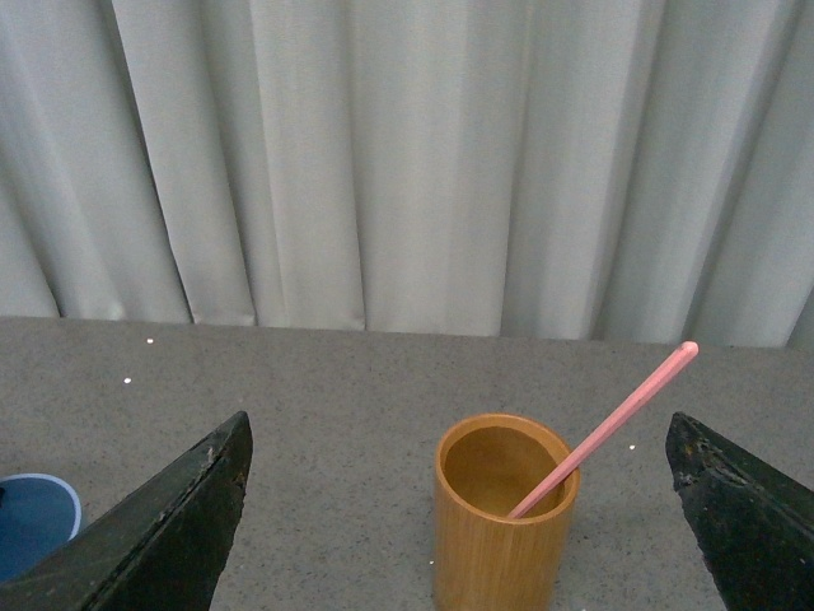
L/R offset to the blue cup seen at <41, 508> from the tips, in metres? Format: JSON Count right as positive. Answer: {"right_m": -0.231}
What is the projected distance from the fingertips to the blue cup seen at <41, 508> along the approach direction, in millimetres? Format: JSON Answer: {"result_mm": 127}
